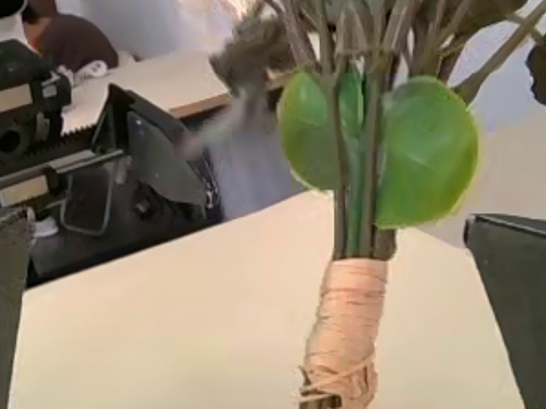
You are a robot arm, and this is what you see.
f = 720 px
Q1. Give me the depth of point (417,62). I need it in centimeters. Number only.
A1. 14.5

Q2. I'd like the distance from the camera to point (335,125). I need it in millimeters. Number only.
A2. 148

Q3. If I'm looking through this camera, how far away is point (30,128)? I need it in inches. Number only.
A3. 10.1

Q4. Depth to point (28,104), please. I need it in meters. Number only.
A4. 0.249

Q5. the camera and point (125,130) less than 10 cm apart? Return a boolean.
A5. False

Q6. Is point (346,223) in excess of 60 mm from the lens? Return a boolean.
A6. True

